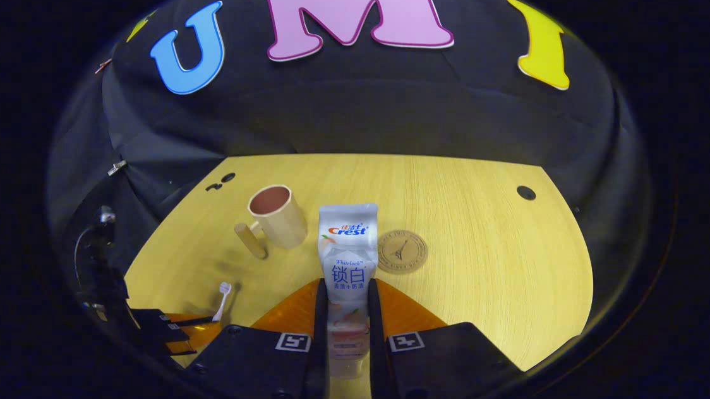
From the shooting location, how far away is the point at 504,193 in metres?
0.389

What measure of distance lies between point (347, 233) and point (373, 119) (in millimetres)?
379

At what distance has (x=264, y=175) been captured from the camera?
55.9 cm

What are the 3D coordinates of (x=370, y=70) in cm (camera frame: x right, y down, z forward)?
(3.4, -28.5, 32.0)

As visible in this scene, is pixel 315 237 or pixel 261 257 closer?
pixel 261 257

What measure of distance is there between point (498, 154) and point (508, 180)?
3.39 inches

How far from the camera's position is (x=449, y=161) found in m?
0.511

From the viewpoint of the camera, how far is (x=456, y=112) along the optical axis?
0.371 metres

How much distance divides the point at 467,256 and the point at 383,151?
365mm

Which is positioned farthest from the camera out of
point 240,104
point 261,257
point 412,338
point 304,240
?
point 240,104

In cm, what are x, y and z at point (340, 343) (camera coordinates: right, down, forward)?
(-0.8, 11.3, 10.5)

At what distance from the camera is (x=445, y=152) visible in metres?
0.487

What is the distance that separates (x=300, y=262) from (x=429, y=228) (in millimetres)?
242

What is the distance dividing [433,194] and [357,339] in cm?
38.3

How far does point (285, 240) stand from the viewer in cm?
33.1

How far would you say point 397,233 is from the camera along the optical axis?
1.164 feet

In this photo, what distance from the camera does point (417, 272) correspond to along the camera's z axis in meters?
0.291

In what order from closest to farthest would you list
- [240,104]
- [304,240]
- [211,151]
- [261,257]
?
[261,257]
[304,240]
[240,104]
[211,151]

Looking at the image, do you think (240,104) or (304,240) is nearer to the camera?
(304,240)

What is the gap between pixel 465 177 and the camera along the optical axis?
0.454 metres

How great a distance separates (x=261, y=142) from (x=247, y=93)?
20.3 cm

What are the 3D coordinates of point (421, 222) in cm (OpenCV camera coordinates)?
(12.8, 5.0, 37.1)

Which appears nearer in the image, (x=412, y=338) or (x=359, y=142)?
(x=412, y=338)
